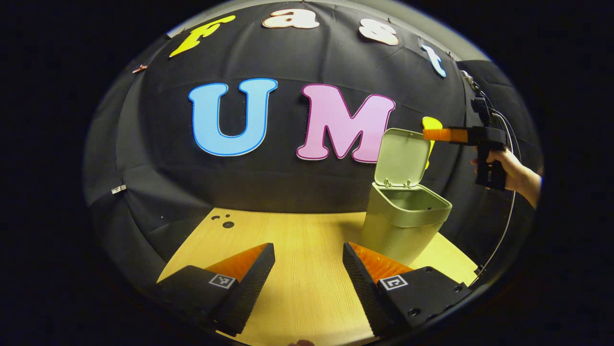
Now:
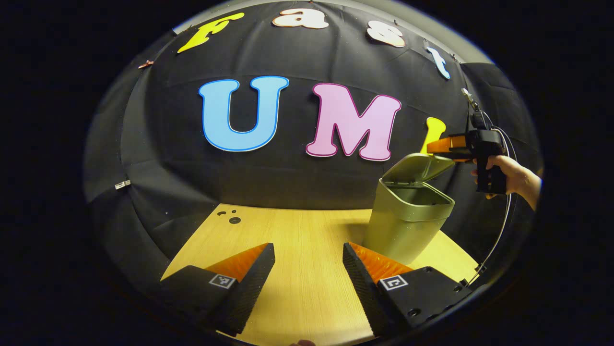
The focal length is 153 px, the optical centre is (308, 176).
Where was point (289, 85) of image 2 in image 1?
[278, 87]
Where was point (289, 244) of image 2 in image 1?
[282, 248]
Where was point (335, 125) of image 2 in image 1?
[326, 127]
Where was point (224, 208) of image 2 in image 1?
[218, 212]
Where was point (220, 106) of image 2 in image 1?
[210, 110]
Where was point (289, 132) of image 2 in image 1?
[279, 135]
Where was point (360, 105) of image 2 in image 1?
[351, 105]
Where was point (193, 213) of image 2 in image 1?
[188, 217]
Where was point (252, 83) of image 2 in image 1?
[241, 86]
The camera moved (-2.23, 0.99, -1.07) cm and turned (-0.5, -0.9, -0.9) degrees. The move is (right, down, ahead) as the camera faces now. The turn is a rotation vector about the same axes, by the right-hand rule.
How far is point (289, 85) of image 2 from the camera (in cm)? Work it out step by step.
Same point in image 1: (278, 87)
Lens distortion: too large to triangulate
Depth ≈ 41.1 cm
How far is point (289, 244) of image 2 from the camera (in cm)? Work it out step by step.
Same point in image 1: (282, 248)
Lens distortion: too large to triangulate
Depth ≈ 48.4 cm
